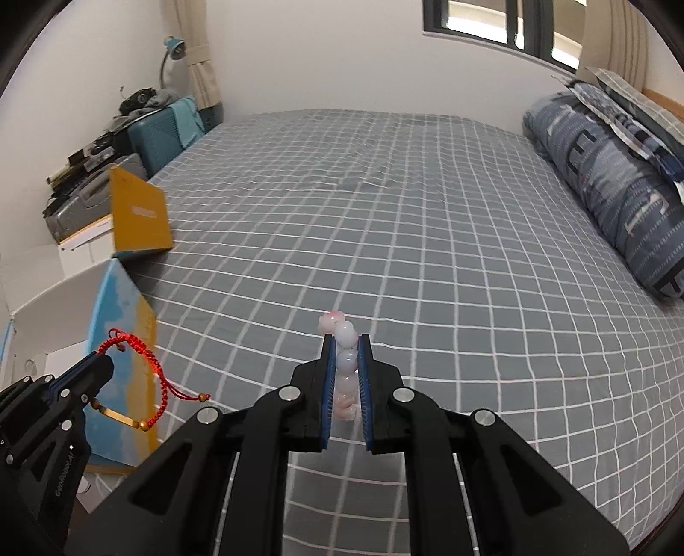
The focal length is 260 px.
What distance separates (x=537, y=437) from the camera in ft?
0.618

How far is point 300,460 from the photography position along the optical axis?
0.649ft

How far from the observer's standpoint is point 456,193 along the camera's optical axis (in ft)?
1.844

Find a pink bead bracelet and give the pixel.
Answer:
(344, 362)

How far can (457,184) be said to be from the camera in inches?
23.30

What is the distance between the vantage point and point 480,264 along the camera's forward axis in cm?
38.1

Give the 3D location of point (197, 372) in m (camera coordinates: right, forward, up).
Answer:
(-0.178, 0.256, -0.108)

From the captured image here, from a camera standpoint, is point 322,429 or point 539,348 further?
point 539,348

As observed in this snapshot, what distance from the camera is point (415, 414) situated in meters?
0.065

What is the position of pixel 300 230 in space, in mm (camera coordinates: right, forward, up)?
(-87, 454, 87)

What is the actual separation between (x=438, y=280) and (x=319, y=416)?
1.051 ft

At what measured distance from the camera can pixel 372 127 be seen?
0.847 m

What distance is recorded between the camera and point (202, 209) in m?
0.540

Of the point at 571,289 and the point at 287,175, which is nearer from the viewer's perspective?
the point at 571,289

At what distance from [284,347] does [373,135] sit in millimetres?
793

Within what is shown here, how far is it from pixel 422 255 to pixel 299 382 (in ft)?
1.145

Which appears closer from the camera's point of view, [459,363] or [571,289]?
[459,363]

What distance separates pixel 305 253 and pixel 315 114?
0.833 metres
